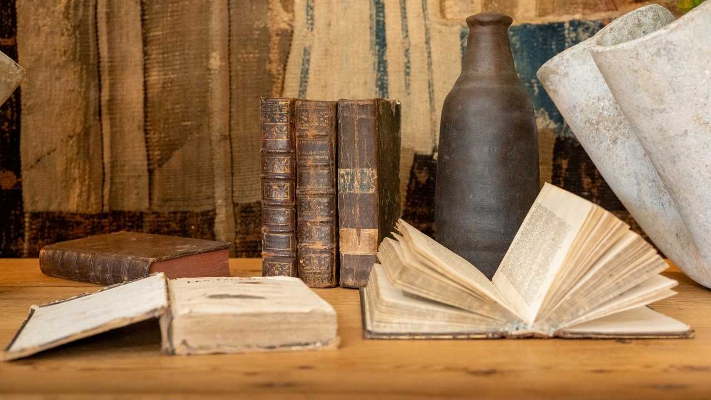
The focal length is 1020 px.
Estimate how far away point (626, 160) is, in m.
0.989
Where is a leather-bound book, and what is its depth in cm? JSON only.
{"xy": [134, 258], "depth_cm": 99.4}
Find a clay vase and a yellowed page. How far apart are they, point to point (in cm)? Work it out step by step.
Clay vase: pixel (485, 149), depth ≈ 99.1 cm
Yellowed page: pixel (540, 248), depth ≈ 86.5 cm
Gap across the image ≈ 9.5 cm
Depth gap = 99.1 − 86.5 = 12.6 cm
Distance = √(gap across the image² + depth gap²) = √(9.5² + 12.6²) = 15.8 cm
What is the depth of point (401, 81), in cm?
124.5
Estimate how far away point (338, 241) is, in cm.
103.8
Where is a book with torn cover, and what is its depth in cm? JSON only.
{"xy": [528, 283], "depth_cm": 84.5}
